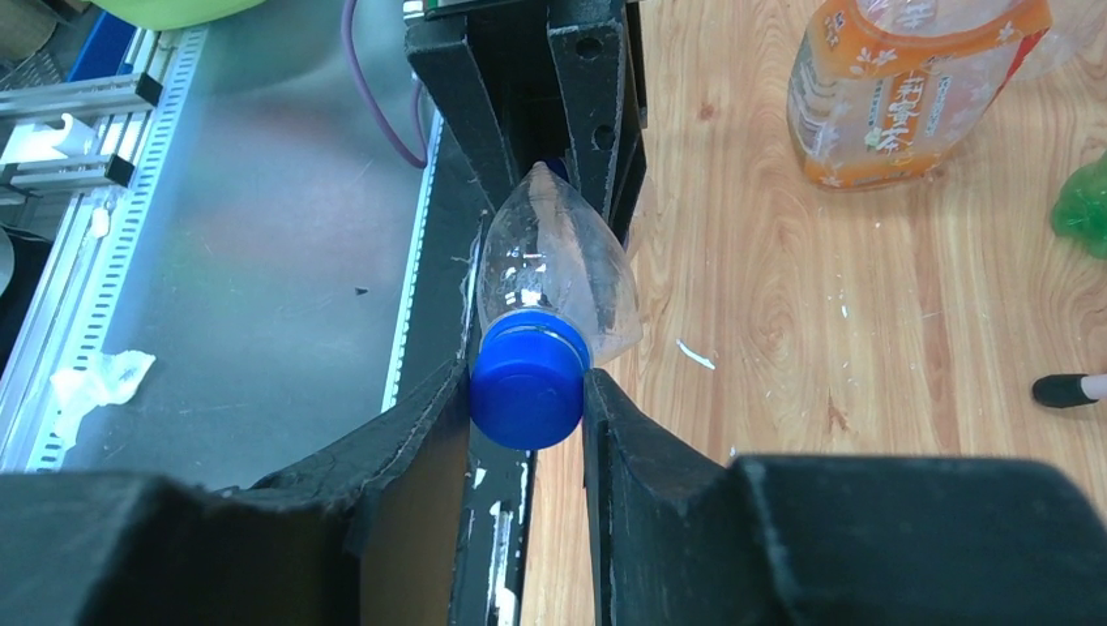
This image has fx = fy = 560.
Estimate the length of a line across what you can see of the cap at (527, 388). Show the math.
True size ≈ 3.7 cm
Edges: (519, 449), (539, 310)
Apparent size = √((539 - 519)² + (449 - 310)²) = 140 px
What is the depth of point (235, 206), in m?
0.574
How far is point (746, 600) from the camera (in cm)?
3.7
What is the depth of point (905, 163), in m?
0.373
